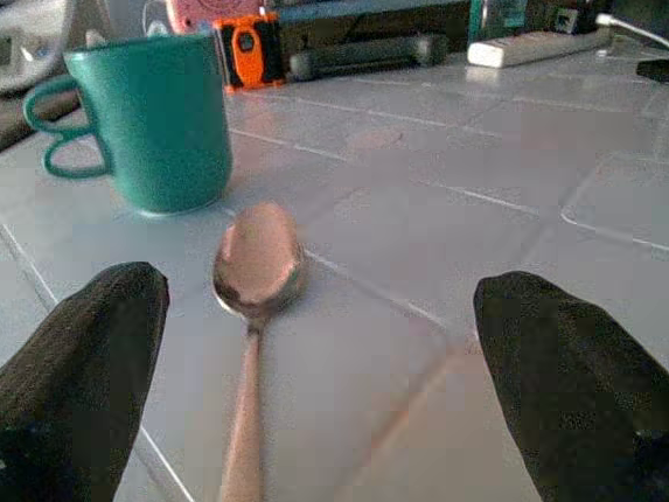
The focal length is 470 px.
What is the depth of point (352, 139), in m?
0.38
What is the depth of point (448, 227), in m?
0.23
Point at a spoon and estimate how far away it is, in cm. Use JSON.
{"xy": [258, 267], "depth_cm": 19.4}
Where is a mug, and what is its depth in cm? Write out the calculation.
Location: (150, 92)
Endpoints: (58, 138), (224, 116)
Apparent size = sqrt((224 - 58)**2 + (138 - 116)**2) = 167 px
Real size ~ 9.0 cm
Distance from the camera = focal length * real size / apparent size = 470 * 9.0 / 167 = 25.3 cm
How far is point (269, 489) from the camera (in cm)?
12.3
